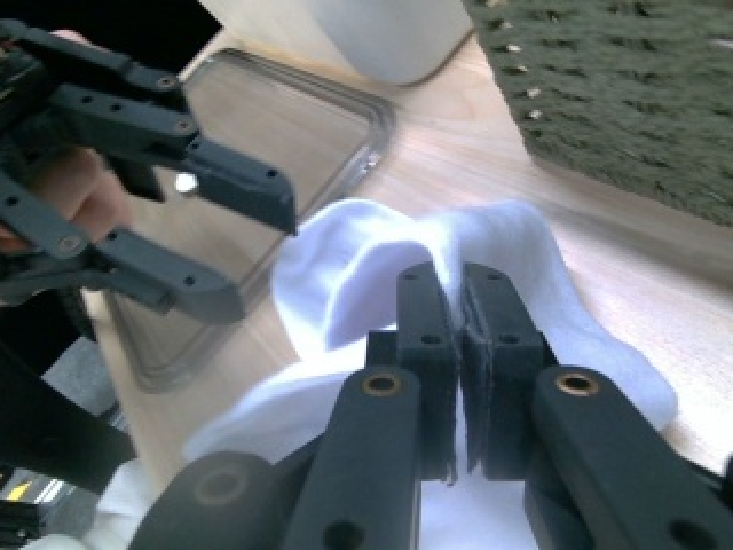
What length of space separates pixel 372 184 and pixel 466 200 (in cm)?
6.0

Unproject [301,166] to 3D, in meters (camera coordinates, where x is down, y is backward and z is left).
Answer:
(-0.066, -0.304, 0.039)

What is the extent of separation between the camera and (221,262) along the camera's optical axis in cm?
30.0

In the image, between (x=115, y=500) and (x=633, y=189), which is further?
(x=115, y=500)

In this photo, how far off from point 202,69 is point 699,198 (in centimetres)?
44.7

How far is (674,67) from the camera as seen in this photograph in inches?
4.70

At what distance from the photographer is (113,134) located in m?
0.177

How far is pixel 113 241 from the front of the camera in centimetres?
14.8

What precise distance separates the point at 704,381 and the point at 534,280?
2.20 inches

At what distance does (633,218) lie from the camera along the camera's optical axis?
0.563ft

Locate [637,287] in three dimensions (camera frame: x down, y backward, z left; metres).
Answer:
(0.004, -0.159, -0.091)

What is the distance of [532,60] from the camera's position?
160 millimetres

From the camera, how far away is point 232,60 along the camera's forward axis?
0.445m

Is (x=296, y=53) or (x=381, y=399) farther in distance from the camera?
(x=296, y=53)

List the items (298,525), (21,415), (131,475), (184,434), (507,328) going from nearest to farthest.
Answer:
1. (298,525)
2. (507,328)
3. (184,434)
4. (131,475)
5. (21,415)

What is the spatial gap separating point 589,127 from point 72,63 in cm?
17.9

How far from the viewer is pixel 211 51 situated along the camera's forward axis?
0.492m
